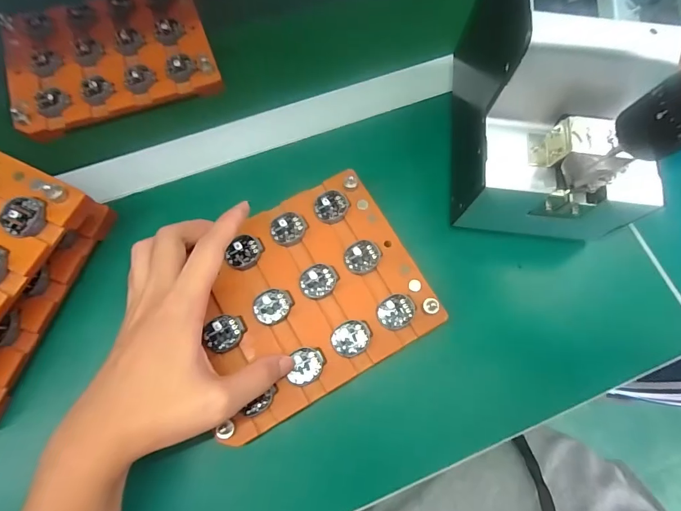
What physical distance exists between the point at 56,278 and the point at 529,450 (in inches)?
17.93

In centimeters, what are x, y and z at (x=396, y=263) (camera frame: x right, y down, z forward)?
(4.4, 0.6, 30.4)

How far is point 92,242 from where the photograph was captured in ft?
1.02

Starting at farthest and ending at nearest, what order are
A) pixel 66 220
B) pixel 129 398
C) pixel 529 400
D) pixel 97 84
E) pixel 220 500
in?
pixel 529 400, pixel 97 84, pixel 220 500, pixel 66 220, pixel 129 398

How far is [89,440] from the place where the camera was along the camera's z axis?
0.20m

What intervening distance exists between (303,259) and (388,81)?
0.19 meters

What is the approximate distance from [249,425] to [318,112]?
0.27m

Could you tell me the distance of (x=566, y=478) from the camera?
14.65 inches

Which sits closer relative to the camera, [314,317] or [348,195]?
[314,317]

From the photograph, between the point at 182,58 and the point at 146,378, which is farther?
the point at 182,58

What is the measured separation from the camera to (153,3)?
40.1cm

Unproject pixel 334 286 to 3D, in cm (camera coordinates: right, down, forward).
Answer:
(-0.5, 2.4, 29.7)

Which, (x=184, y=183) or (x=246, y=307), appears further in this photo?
(x=184, y=183)

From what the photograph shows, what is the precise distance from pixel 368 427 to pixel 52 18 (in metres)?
0.54

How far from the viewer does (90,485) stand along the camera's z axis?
0.20m

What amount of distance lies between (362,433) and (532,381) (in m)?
0.19

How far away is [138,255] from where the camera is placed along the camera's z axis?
10.69 inches

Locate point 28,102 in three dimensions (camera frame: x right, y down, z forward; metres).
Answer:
(-0.287, -0.141, 0.355)

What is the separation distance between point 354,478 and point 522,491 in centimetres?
15.9

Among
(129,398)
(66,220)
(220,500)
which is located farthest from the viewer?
(220,500)

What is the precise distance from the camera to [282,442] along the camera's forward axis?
363 millimetres

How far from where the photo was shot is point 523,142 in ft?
0.88

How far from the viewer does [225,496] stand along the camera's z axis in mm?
321
